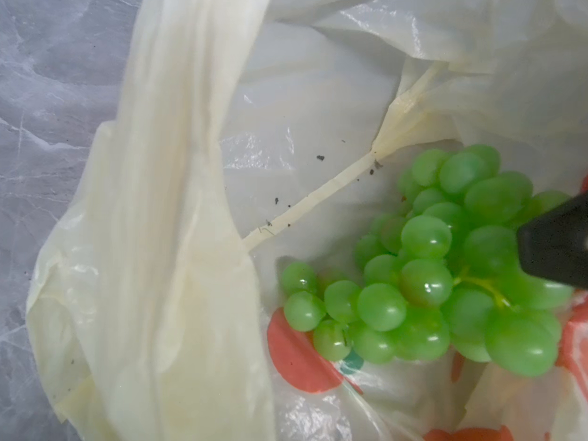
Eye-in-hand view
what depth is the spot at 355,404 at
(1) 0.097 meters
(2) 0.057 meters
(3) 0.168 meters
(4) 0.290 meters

3

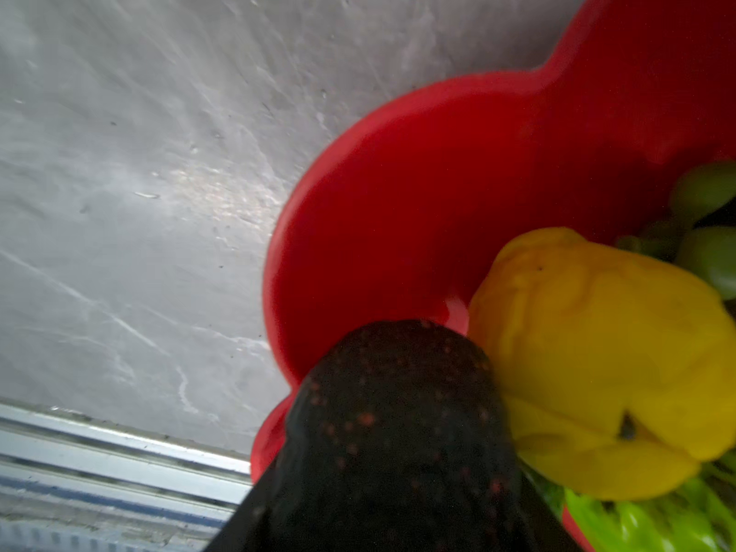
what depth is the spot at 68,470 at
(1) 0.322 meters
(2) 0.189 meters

2

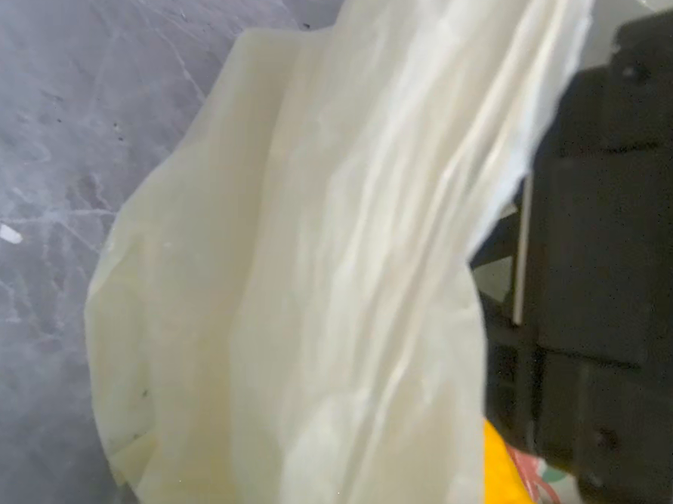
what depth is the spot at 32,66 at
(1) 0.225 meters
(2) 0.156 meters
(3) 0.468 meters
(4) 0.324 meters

2

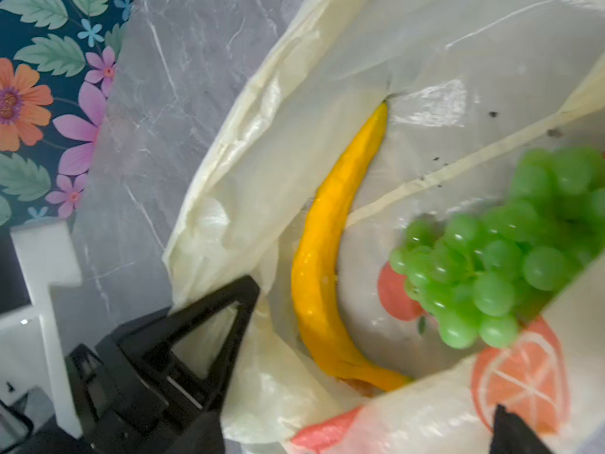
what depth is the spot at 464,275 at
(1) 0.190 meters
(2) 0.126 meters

1

